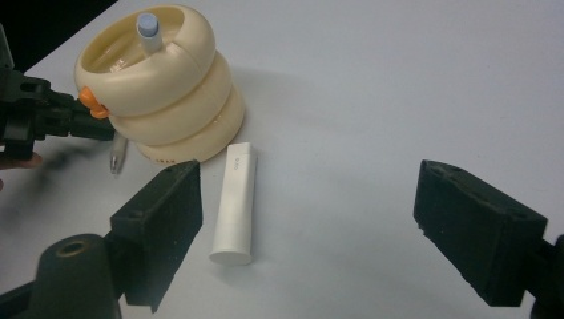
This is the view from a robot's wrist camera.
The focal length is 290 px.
[INFO] larger camera distance the spot at pixel 310,21 or the spot at pixel 522,189: the spot at pixel 310,21
[INFO] the spot at pixel 269,156 vs the spot at pixel 314,274 nearer camera: the spot at pixel 314,274
[INFO] the spot at pixel 488,279 distance from viewpoint: 68 mm
[INFO] range to the spot at pixel 542,205: 167 mm
